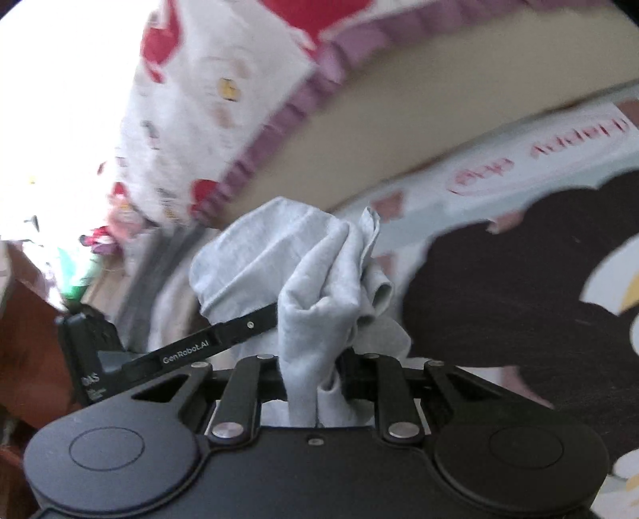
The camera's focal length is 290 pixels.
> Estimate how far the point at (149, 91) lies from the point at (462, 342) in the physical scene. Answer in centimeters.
68.3
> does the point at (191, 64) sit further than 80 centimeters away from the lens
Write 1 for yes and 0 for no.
0
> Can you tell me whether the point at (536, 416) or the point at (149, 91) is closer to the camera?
point at (536, 416)
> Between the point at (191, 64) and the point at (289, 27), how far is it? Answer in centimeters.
21.0
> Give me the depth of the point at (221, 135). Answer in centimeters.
47.7
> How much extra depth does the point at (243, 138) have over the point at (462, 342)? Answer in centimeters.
25.1
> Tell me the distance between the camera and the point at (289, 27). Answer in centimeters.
27.5
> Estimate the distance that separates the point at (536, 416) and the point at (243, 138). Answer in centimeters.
53.5
